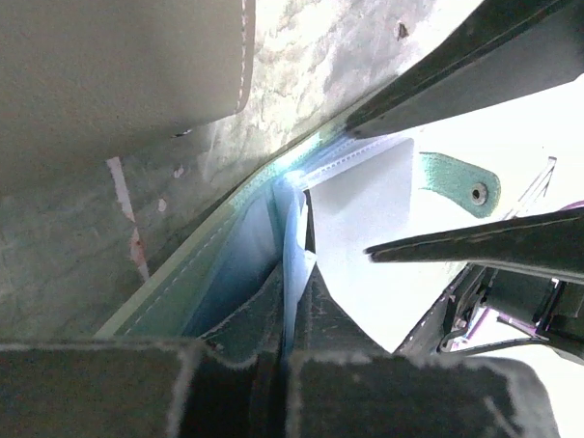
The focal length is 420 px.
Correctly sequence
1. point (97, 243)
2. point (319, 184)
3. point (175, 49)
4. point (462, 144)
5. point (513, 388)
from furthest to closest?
point (462, 144)
point (319, 184)
point (97, 243)
point (175, 49)
point (513, 388)

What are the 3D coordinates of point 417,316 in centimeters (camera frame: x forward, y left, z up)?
(32.3, -9.9, -7.7)

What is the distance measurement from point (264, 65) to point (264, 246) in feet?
0.177

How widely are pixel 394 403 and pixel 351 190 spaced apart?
128mm

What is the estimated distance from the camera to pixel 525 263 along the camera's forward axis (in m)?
0.089

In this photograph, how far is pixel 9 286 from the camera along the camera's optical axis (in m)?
0.084

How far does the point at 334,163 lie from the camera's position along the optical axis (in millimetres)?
143

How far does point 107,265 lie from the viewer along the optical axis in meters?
0.099

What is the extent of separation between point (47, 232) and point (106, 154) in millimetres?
24

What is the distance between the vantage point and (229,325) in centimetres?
8.8

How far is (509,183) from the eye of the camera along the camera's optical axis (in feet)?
1.360

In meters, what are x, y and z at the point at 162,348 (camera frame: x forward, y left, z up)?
(0.035, 0.011, -0.011)

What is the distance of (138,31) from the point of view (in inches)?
2.58

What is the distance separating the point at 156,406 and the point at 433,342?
40.2 centimetres

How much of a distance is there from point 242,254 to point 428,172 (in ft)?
0.318

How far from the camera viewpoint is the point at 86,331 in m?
0.101

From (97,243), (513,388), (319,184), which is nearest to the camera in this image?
(513,388)

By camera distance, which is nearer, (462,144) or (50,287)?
(50,287)

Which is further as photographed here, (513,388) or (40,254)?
(40,254)

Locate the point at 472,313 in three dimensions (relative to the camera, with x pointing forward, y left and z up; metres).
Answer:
(0.444, -0.198, -0.103)

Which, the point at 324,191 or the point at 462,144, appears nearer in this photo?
the point at 324,191

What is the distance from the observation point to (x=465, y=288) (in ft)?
1.297
